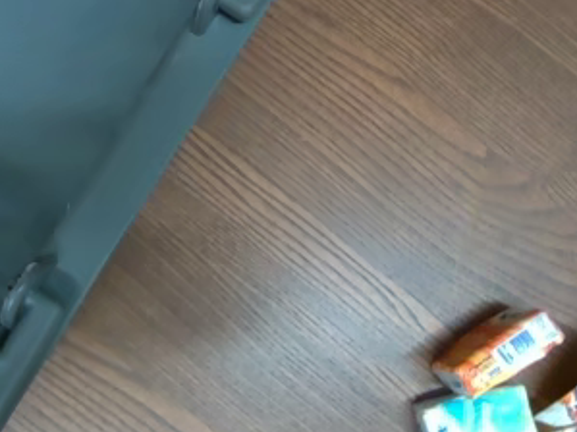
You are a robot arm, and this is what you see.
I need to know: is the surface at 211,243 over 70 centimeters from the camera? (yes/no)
No
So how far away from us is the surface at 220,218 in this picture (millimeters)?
Maybe 444 millimeters.
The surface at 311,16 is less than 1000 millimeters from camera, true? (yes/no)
Yes
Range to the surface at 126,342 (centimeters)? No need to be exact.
43 centimeters.
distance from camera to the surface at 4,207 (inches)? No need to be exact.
The camera is 16 inches from the surface at 4,207.
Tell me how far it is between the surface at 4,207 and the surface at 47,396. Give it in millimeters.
approx 132 millimeters
